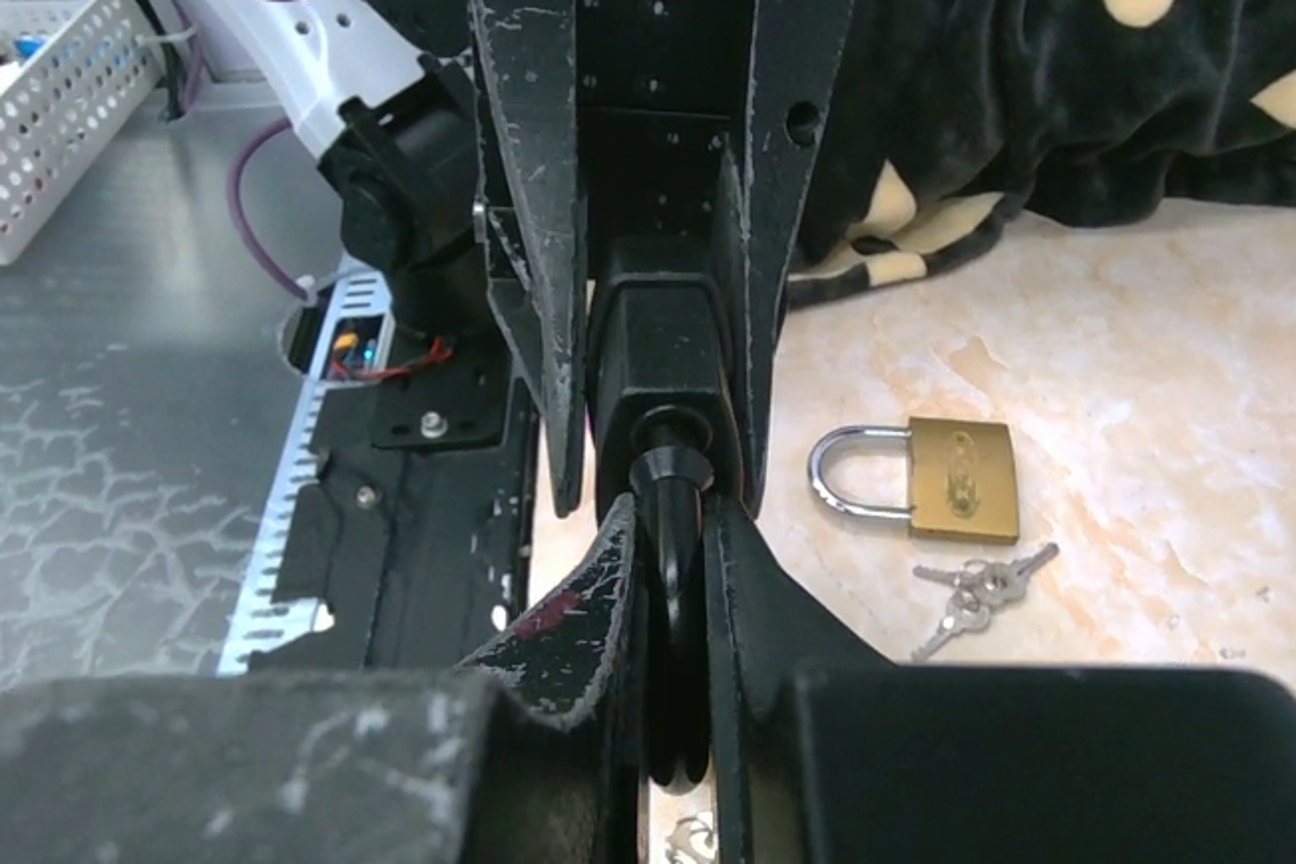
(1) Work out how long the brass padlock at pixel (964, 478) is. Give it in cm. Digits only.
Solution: 10.1
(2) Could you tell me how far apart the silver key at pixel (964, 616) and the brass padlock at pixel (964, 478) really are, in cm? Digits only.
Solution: 6.7
